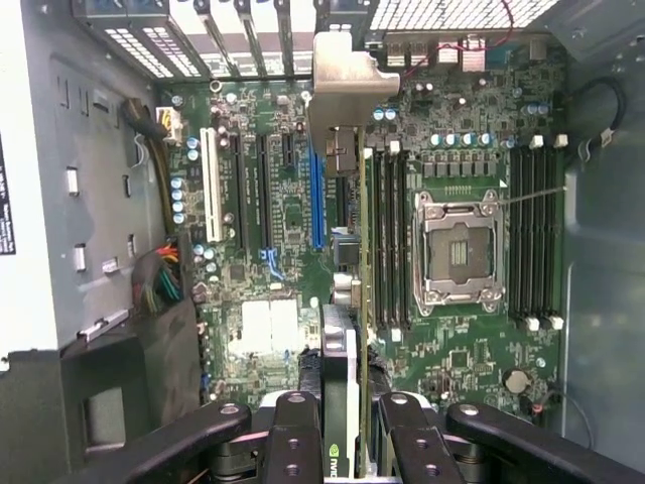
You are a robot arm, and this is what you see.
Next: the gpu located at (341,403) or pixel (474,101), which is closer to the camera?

The gpu located at (341,403).

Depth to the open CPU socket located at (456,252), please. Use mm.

Approximately 327 millimeters.

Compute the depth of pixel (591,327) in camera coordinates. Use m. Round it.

Approximately 0.31 meters.

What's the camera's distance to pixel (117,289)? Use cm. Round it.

Approximately 24 centimeters.

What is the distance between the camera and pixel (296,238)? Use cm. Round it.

Approximately 32 centimeters.

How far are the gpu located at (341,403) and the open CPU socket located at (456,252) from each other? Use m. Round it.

Approximately 0.23 meters.

